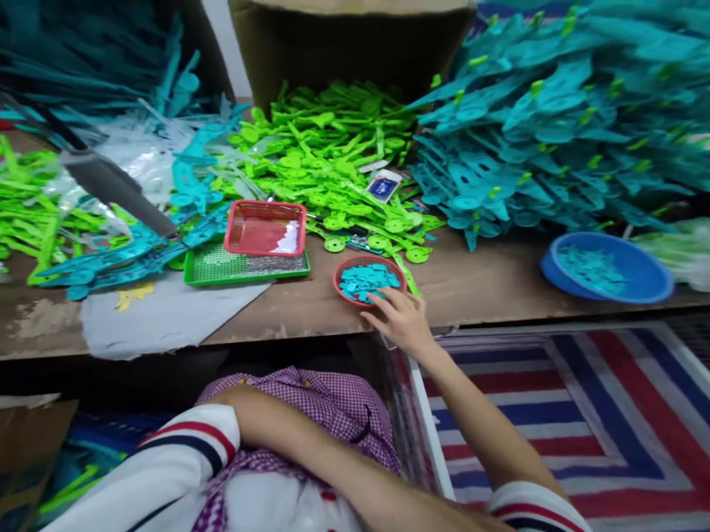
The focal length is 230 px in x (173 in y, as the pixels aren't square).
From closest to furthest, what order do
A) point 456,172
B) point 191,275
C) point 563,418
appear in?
point 191,275
point 456,172
point 563,418

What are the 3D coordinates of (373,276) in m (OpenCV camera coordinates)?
(0.033, 0.028, 0.479)

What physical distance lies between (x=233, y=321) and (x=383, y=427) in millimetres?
383

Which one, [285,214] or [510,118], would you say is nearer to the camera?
[510,118]

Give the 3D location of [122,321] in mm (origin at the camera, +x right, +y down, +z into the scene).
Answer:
(-435, 139, 363)

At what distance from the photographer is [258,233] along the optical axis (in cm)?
46.7

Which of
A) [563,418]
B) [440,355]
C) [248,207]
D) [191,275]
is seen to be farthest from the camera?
[563,418]

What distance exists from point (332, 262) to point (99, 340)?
0.48 meters

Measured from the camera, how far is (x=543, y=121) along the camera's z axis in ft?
1.42

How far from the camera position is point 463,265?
1.866ft

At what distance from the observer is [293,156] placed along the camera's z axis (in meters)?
0.60

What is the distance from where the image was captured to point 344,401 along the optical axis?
45.1 cm

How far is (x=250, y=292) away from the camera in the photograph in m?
0.44

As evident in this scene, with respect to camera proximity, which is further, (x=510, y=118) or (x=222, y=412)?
(x=510, y=118)

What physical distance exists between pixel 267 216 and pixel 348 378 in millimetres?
492

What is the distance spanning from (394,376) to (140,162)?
1186 mm

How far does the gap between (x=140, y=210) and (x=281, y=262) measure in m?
0.26

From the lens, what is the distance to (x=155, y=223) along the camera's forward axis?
294mm

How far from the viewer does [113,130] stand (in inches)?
18.31

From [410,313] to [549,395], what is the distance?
1246mm

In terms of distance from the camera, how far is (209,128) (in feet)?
1.73

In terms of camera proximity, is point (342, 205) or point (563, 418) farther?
point (563, 418)

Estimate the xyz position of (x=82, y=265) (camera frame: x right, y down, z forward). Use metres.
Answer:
(-0.533, -0.003, 0.368)
